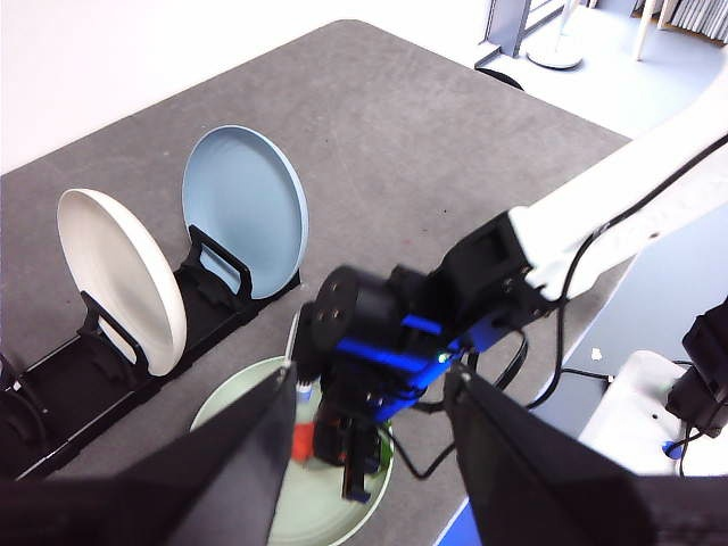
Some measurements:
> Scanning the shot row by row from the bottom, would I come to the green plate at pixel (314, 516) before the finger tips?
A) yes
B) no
A
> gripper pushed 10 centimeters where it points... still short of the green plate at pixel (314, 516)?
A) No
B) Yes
B
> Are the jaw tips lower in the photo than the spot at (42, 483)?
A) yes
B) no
B
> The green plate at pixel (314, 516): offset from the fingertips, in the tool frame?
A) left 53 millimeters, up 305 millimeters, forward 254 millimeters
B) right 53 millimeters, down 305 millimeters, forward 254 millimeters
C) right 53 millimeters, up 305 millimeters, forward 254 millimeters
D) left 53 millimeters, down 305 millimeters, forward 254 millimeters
D
